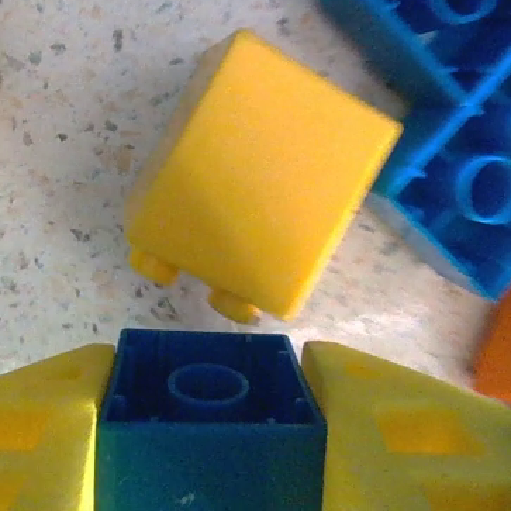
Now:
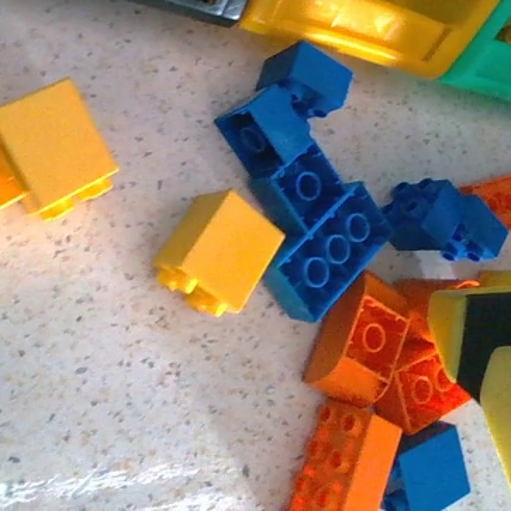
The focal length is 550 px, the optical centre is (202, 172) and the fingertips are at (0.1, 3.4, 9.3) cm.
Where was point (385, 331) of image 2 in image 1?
out of view
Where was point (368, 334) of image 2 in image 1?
out of view
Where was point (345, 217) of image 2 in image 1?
out of view
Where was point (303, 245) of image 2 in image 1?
[456, 133]
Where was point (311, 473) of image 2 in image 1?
out of view
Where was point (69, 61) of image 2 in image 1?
out of view
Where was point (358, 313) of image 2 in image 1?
out of view
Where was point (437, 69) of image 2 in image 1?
out of view
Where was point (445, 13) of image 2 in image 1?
out of view
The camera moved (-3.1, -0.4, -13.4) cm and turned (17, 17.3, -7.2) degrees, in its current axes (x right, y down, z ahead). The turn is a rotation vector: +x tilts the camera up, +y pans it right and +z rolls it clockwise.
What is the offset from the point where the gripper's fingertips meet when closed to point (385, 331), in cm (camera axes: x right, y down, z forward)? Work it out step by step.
In image 1: out of view, so can't triangulate
Depth by eye ≈ 26.1 cm
Right of the camera = (x - centre x) · depth / focal length = (385 - 202) · 26.1 / 550 = 8.7 cm
Down from the camera = (y - centre y) · depth / focal length = (331 - 172) · 26.1 / 550 = 7.5 cm
Offset = (right, down, depth) - fingertips = (8.7, 7.5, 26.1) - (0.1, 3.4, 9.3) = (8.6, 4.1, 16.8) cm
If I closed now, would that point be between the fingertips? no
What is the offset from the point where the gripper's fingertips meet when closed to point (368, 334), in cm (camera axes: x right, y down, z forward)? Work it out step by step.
In image 1: out of view, so can't triangulate
Depth by eye ≈ 26.0 cm
Right of the camera = (x - centre x) · depth / focal length = (368 - 202) · 26.0 / 550 = 7.8 cm
Down from the camera = (y - centre y) · depth / focal length = (334 - 172) · 26.0 / 550 = 7.7 cm
Offset = (right, down, depth) - fingertips = (7.8, 7.7, 26.0) - (0.1, 3.4, 9.3) = (7.7, 4.3, 16.7) cm
If I closed now, would that point be between the fingertips? no
